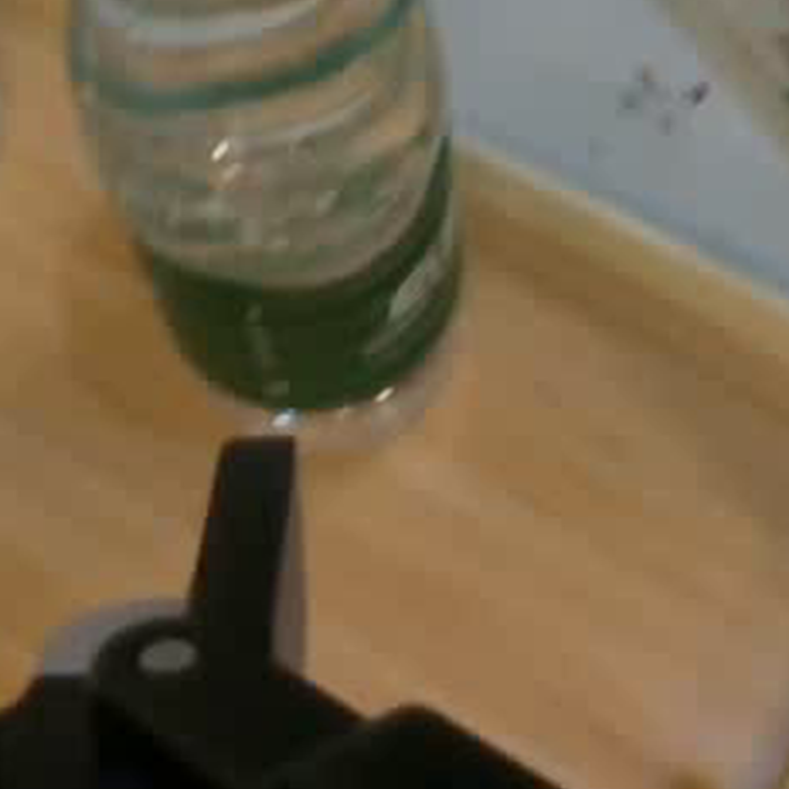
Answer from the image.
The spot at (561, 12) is 0.0 cm above the table.
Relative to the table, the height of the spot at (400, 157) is 11.7 cm.
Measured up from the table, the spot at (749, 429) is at 0.0 cm.
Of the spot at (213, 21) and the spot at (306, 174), the spot at (306, 174) is lower.
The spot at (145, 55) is 15.5 cm above the table.
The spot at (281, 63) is 15.2 cm above the table.
